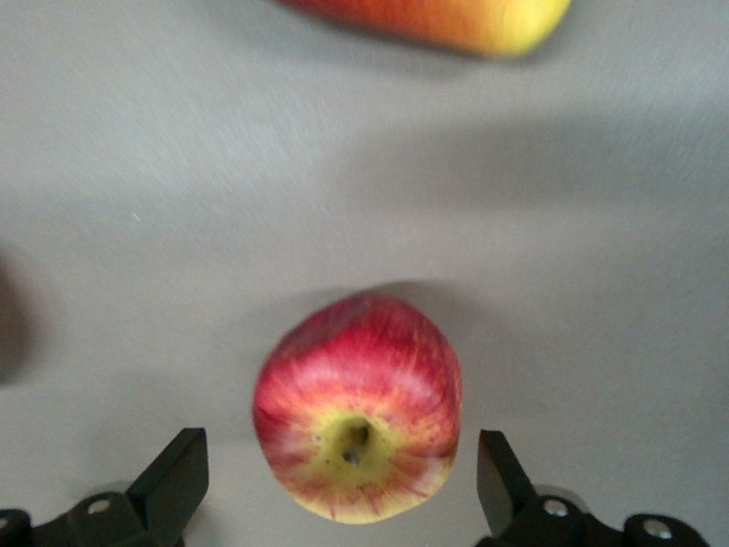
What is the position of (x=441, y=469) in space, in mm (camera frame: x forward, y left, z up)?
(135, -23, -58)

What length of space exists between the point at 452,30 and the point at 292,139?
0.07 metres

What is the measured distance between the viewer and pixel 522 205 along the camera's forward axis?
173 mm

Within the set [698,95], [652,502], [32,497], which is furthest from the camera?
[32,497]

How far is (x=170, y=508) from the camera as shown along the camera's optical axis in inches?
4.86

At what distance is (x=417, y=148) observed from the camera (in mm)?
172

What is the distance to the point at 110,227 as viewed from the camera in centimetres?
19.3

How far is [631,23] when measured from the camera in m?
0.15

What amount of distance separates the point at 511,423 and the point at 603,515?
6.4cm

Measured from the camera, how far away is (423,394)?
131 millimetres

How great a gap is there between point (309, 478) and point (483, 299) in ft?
0.31

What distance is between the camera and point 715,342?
17.8cm

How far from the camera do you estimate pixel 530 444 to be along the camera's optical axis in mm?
198

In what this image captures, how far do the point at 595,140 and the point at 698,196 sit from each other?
44 millimetres

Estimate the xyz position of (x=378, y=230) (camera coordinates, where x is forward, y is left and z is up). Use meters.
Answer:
(0.182, -0.006, 0.017)

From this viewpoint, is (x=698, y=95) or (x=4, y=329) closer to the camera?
(x=698, y=95)

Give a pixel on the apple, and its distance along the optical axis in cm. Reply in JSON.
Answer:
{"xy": [358, 420], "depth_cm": 13.5}
